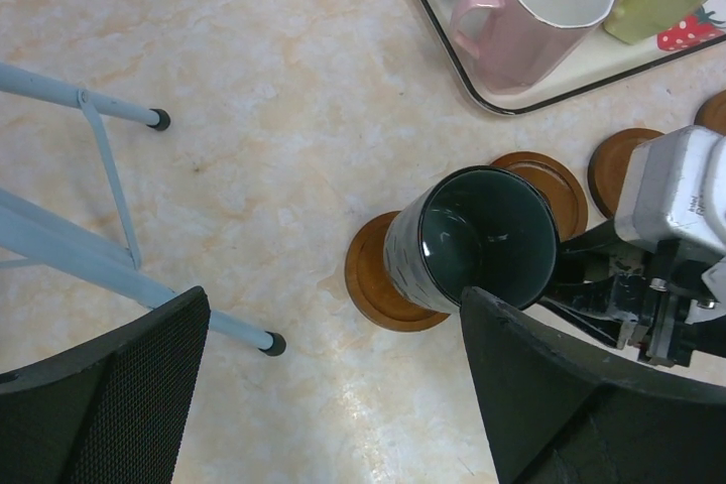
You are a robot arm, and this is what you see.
If the photo were flipped upside down, which of the pale pink cup at pixel (535, 29) or the dark cup at pixel (473, 236) would end up nearer the top edge?
=> the dark cup
If the robot was trying to centre the dark cup at pixel (473, 236), did its aim overshoot to the left?
=> yes
